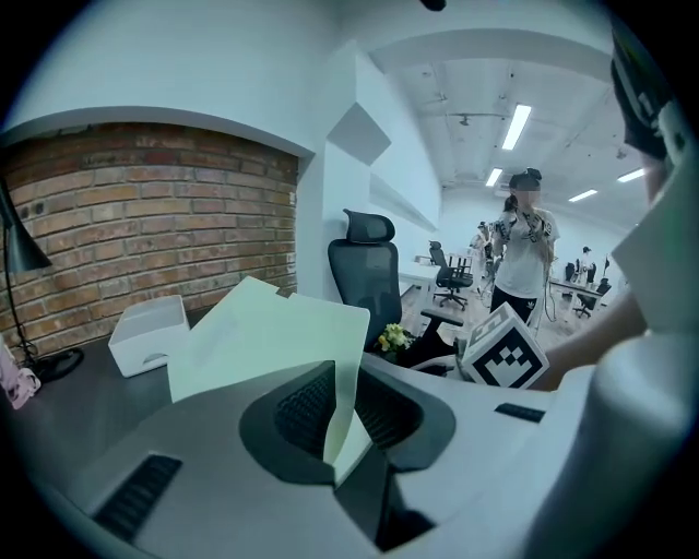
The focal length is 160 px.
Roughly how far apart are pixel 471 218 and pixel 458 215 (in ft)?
1.301

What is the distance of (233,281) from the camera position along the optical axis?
625 mm

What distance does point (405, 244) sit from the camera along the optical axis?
2630 mm

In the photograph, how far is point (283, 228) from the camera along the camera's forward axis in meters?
0.785

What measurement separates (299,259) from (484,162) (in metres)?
5.044

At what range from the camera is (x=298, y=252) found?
34.12 inches

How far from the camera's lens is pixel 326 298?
2.720 ft

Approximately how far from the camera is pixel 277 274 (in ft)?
2.657

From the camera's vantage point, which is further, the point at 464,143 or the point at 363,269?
the point at 464,143

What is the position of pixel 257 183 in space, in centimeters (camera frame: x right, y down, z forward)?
(-39.7, -42.3, 61.8)

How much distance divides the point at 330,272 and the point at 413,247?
2722 mm

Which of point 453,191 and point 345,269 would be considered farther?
point 453,191

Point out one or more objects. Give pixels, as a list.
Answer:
- person [523, 256]
- thin cover [272, 340]

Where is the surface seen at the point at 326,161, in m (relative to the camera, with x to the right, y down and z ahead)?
(-0.098, -0.549, 0.665)

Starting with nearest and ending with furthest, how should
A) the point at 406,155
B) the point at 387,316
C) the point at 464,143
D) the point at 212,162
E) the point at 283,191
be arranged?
the point at 212,162 < the point at 283,191 < the point at 387,316 < the point at 406,155 < the point at 464,143

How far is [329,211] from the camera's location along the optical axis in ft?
2.464

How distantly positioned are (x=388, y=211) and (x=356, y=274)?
140.4 cm

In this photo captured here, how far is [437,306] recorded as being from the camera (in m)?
2.576
